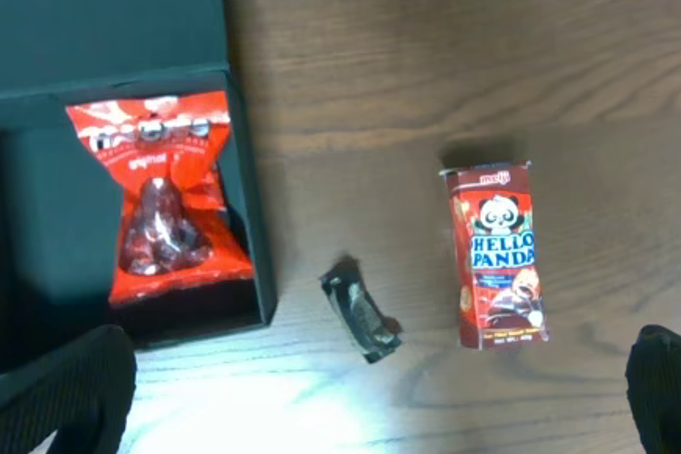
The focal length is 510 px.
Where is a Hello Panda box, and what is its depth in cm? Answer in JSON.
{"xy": [489, 187], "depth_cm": 39.7}
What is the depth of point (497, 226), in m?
0.396
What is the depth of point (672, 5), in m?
0.485
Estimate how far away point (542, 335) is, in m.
0.398
